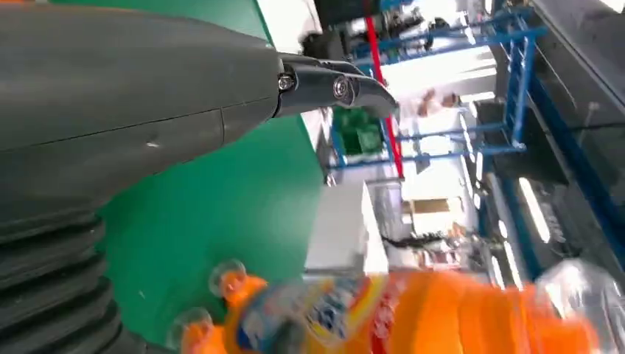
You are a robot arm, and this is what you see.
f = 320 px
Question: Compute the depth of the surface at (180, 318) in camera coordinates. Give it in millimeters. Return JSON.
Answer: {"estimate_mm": 435}

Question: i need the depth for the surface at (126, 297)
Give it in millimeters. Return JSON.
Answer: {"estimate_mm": 359}

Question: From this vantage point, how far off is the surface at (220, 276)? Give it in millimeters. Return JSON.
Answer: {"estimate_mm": 525}

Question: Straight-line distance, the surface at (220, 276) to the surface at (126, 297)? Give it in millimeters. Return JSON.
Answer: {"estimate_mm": 178}

